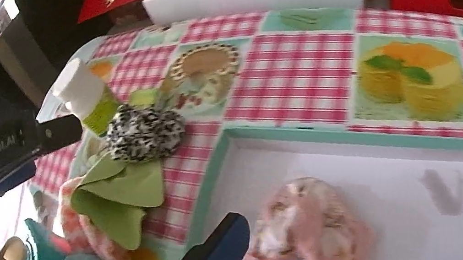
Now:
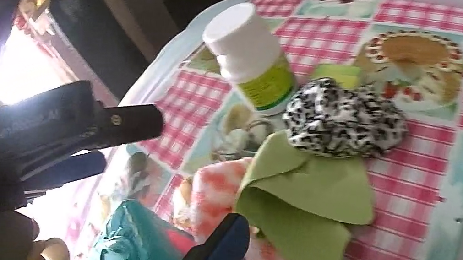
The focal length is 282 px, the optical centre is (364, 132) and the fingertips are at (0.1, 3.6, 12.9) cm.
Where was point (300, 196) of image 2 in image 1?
[113, 192]
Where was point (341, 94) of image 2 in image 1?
[132, 114]
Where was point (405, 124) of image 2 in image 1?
[182, 126]
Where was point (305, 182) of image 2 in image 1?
[120, 183]
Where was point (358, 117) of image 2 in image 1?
[139, 129]
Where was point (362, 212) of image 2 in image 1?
[155, 198]
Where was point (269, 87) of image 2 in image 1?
[101, 118]
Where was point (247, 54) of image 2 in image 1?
[81, 97]
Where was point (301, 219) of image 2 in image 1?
[116, 209]
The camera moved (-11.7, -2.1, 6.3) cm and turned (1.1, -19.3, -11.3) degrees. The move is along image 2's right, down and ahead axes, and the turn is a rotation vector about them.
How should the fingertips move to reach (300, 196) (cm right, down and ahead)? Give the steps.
In image 1: (113, 192)
Lens distortion: too large to triangulate
Depth ≈ 16.7 cm
Right of the camera ≈ -3.9 cm
Down from the camera ≈ 3.9 cm
From the fingertips = (right, down, depth) - fingertips = (-3.9, 3.9, 16.7) - (0.1, 3.6, 12.9) = (-4.0, 0.3, 3.8) cm
Would the fingertips close on that exact spot? no
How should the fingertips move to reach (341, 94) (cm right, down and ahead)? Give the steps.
In image 1: (132, 114)
Lens distortion: too large to triangulate
Depth ≈ 19.4 cm
Right of the camera = (x - centre x) · depth / focal length = (341 - 364) · 19.4 / 282 = -1.6 cm
Down from the camera = (y - centre y) · depth / focal length = (94 - 132) · 19.4 / 282 = -2.6 cm
From the fingertips = (right, down, depth) - fingertips = (-1.6, -2.6, 19.4) - (0.1, 3.6, 12.9) = (-1.7, -6.2, 6.5) cm
Would the fingertips close on that exact spot? no
